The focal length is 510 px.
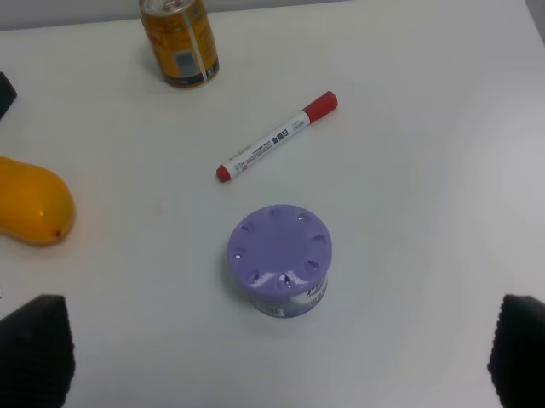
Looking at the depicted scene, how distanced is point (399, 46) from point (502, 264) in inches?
10.72

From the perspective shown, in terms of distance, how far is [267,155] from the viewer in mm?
480

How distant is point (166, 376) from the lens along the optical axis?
36.5cm

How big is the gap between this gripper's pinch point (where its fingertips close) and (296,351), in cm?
25.7

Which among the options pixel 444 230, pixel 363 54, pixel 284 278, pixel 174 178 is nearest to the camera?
pixel 284 278

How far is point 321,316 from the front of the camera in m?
0.38

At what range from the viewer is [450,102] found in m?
0.49

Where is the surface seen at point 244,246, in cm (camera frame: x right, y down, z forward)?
(-1.8, 2.7, 35.2)

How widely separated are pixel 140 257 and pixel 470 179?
0.29m

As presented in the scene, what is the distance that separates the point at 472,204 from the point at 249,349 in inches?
8.49

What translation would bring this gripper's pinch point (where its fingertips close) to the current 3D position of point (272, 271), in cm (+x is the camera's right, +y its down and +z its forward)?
(-0.4, 1.2, 22.1)

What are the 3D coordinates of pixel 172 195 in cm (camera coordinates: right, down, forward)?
(-8.9, -1.0, 46.4)

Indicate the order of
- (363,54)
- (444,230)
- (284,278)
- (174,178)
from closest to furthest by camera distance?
(284,278) → (444,230) → (174,178) → (363,54)

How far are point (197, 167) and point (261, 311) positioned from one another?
0.538ft

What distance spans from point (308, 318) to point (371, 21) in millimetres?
365

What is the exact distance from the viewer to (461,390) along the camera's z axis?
33.8 centimetres

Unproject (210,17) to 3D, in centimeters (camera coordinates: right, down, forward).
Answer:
(-7.2, -22.9, 62.3)

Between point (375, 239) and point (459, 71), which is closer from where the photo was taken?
point (375, 239)

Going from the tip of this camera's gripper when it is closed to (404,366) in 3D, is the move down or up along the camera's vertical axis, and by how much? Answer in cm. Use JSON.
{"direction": "down", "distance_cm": 7.8}

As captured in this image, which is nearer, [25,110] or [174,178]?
[174,178]

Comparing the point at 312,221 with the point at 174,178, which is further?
the point at 174,178

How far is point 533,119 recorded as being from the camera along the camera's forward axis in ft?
1.54

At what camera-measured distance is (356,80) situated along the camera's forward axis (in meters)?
0.53

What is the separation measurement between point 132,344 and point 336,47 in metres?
0.37

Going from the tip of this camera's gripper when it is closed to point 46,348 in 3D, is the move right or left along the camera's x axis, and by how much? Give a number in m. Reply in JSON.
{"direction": "left", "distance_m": 0.050}

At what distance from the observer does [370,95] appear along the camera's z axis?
0.51m

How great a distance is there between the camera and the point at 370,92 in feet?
1.69
